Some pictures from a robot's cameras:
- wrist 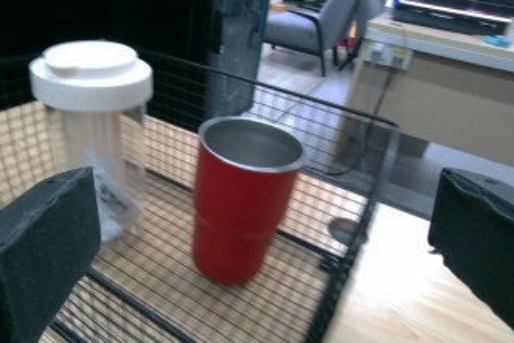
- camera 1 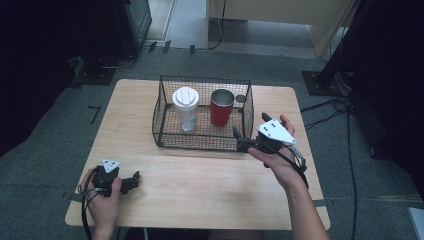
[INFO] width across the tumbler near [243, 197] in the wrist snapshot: 0.07 meters
